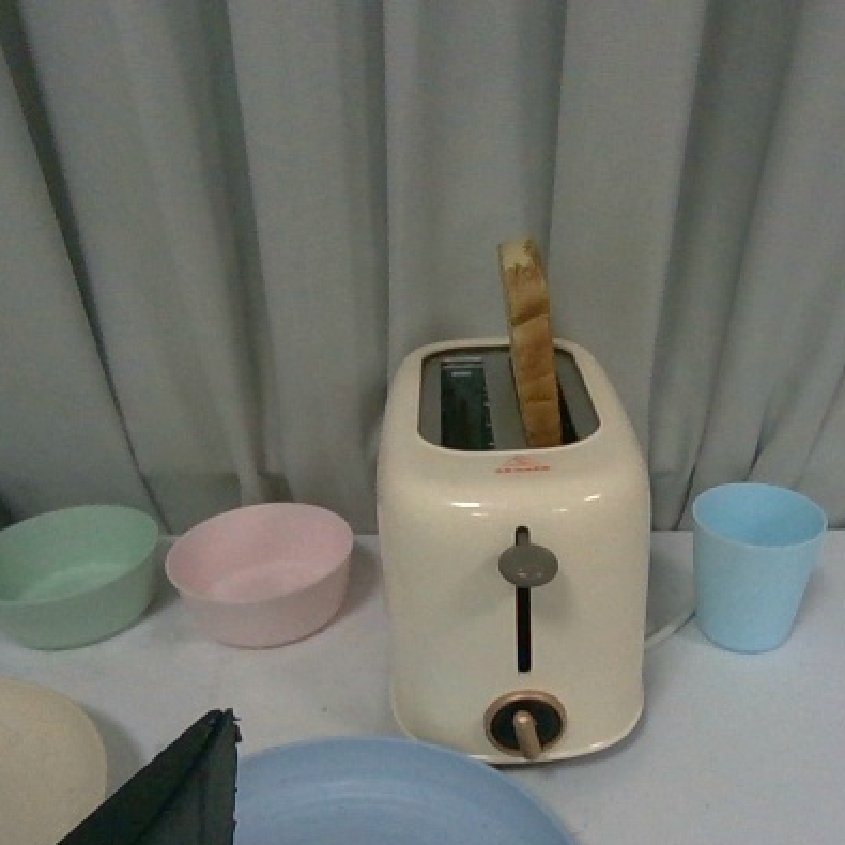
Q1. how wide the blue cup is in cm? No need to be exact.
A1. 6

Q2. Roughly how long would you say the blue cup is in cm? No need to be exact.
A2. 10

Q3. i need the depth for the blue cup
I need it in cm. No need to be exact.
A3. 47

